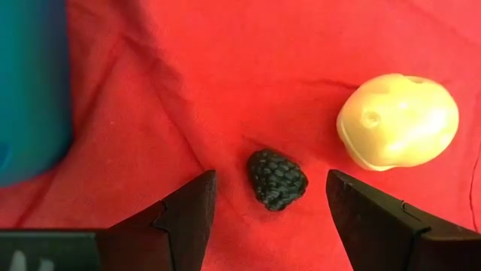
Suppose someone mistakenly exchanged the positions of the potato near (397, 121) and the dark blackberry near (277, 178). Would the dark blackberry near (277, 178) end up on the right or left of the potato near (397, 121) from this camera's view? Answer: right
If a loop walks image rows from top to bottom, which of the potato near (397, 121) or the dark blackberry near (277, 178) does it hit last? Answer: the dark blackberry
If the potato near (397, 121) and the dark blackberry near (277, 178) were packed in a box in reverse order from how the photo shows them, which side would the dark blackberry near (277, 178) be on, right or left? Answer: right
